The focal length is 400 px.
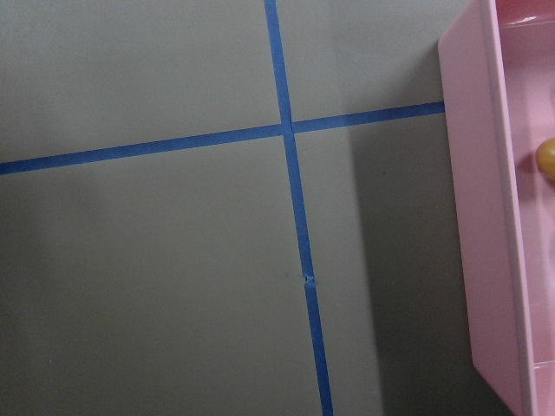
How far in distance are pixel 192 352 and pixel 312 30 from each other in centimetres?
30.2

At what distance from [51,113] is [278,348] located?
0.287 meters

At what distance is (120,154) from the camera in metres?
0.351

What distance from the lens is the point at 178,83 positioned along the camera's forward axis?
348 mm

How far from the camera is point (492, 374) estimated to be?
318mm

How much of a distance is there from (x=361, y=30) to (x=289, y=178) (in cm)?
14.1

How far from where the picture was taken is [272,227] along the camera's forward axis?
35.6 centimetres

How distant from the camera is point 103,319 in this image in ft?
1.178

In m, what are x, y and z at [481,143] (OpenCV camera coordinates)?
(0.145, -0.048, 0.287)

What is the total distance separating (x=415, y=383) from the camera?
1.195 ft

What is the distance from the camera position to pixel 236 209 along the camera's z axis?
0.355 metres

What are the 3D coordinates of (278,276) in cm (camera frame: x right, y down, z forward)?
(0.1, 5.8, 35.8)

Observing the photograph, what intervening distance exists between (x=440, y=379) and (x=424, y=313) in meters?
0.063

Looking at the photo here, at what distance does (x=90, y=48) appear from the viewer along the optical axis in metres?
0.346

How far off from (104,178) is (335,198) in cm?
20.3

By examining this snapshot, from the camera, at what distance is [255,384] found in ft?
1.192

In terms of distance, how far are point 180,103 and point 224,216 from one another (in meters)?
0.104

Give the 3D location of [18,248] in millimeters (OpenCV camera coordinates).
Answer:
(-229, 34, 355)
